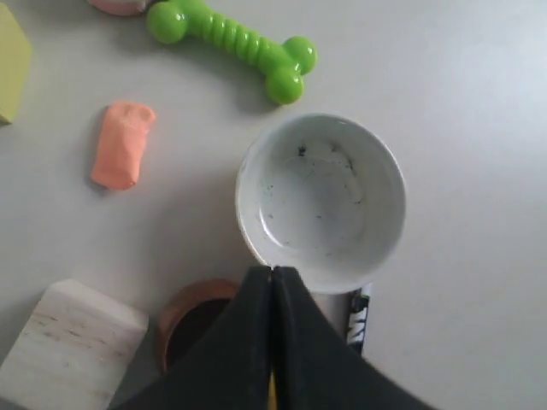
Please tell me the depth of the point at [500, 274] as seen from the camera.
38.2 cm

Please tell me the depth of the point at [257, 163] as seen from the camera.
30.4 cm

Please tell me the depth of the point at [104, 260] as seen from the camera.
30.4 cm

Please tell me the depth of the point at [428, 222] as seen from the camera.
37.2 cm

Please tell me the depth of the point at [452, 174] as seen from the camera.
38.6 cm

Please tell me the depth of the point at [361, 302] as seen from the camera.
33.0 cm

